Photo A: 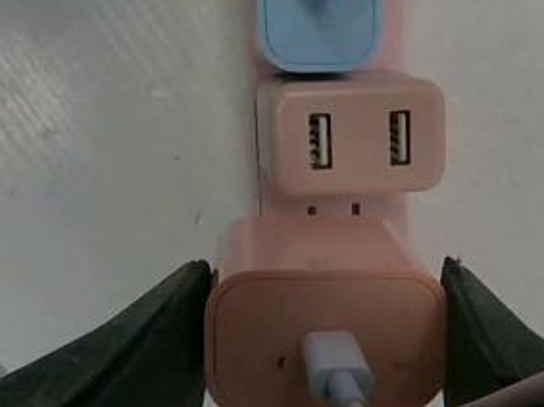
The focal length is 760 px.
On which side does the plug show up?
Right
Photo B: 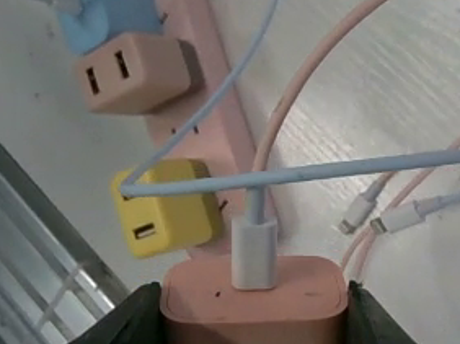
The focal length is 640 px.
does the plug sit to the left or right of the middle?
Left
